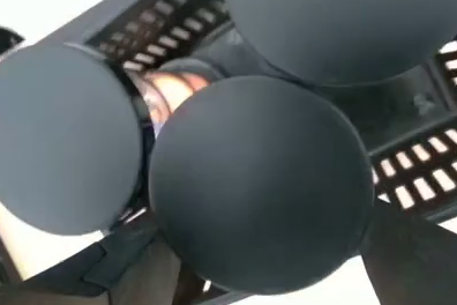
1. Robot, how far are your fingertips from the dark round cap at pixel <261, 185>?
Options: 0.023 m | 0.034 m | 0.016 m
0.034 m
